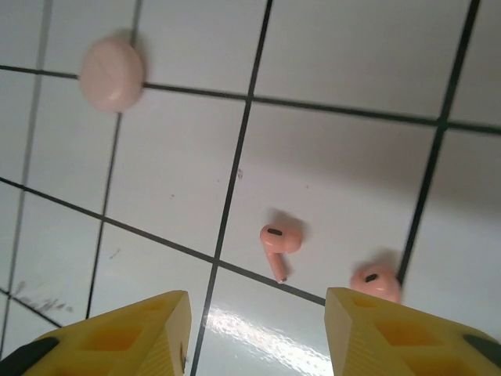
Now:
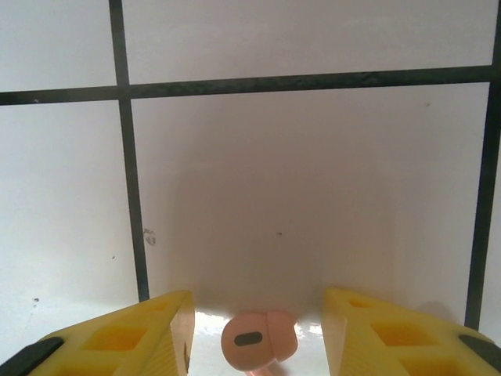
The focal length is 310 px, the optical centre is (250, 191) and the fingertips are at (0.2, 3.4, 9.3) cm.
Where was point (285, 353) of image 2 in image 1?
[291, 249]
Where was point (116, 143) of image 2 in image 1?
[238, 121]
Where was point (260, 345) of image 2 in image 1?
[279, 237]
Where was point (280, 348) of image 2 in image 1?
[289, 243]
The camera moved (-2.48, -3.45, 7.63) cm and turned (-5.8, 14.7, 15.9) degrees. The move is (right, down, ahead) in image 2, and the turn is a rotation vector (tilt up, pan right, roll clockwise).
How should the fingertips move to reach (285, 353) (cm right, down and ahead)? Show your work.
Same point in image 1: (291, 249)
Lens distortion: small
Without the rotation = (291, 249) rotated by (5.8, -14.7, -15.9) degrees = (222, 215)
Shift in y = 215 - 353 = -138 px
Pixels from centre = 215 - 191 = 24 px
Depth = (focal length * move down - pixels from centre * move ahead) / shift = (310 * (-3.45) - 24 * 7.63) / (-138) = (-1069.5 - 183.12) / (-138) = -1252.62 / (-138) = 9.1 cm
Right of the camera = (x - centre x) * depth / focal length = (285 - 250) * 9.1 / 310 = 1.0 cm
Down from the camera = (y - centre y) * depth / focal length = (353 - 191) * 9.1 / 310 = 4.8 cm
Offset = (right, down, depth) - fingertips = (1.0, 4.8, 9.1) - (0.2, 3.4, 9.3) = (0.8, 1.4, -0.2) cm
Between the fingers? maybe
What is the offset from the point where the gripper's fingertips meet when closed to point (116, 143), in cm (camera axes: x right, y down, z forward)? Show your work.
Same point in image 1: (238, 121)
Lens distortion: small
Without the rotation = (238, 121) rotated by (5.8, -14.7, -15.9) degrees = (130, 101)
Shift in y = 101 - 143 = -42 px
Pixels from centre = 101 - 191 = -90 px
Depth = (focal length * move down - pixels from centre * move ahead) / shift = (310 * (-3.45) - (-90) * 7.63) / (-42) = (-1069.5 - (-686.7)) / (-42) = -382.8 / (-42) = 9.1 cm
Right of the camera = (x - centre x) * depth / focal length = (116 - 250) * 9.1 / 310 = -3.9 cm
Down from the camera = (y - centre y) * depth / focal length = (143 - 191) * 9.1 / 310 = -1.4 cm
Offset = (right, down, depth) - fingertips = (-3.9, -1.4, 9.1) - (0.2, 3.4, 9.3) = (-4.1, -4.8, -0.2) cm
Between the fingers? no
